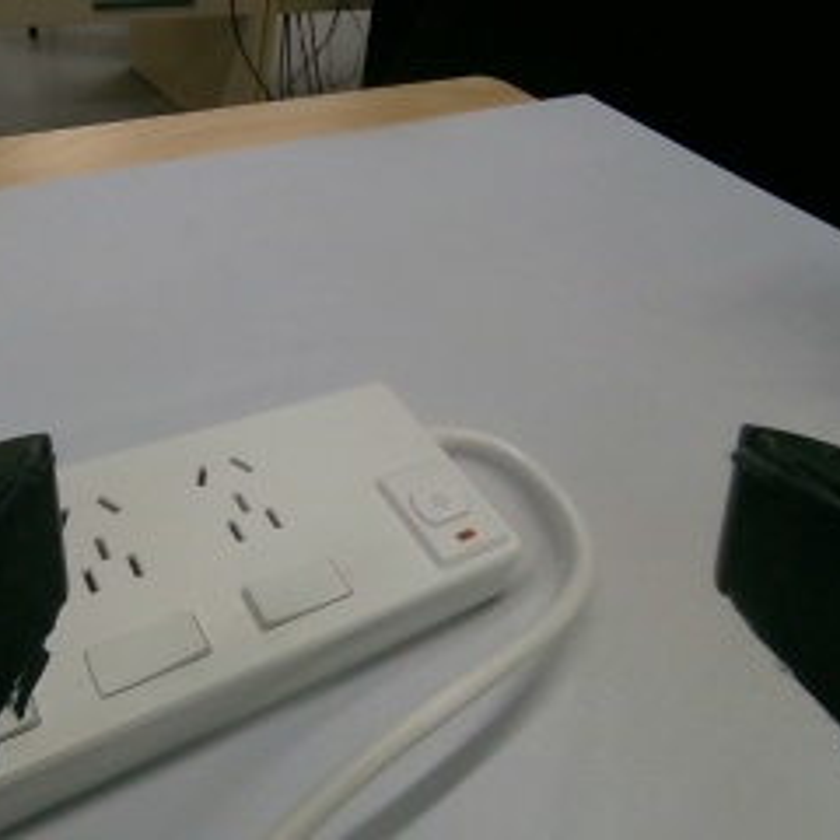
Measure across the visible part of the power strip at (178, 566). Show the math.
True size ≈ 8.7 cm
Edge pixels: (126, 454), (246, 710)
Size in the image = sqrt((246 - 126)^2 + (710 - 454)^2) = 283 px
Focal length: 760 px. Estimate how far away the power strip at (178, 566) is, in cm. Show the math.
Depth = focal length * true size / size in the image = 760 * 8.7 / 283 = 23.4 cm
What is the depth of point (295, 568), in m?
0.220
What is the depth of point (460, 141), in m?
0.536
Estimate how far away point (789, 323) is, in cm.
42.2
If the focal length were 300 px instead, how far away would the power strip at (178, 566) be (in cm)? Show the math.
Depth = focal length * true size / size in the image = 300 * 8.7 / 283 = 9.2 cm
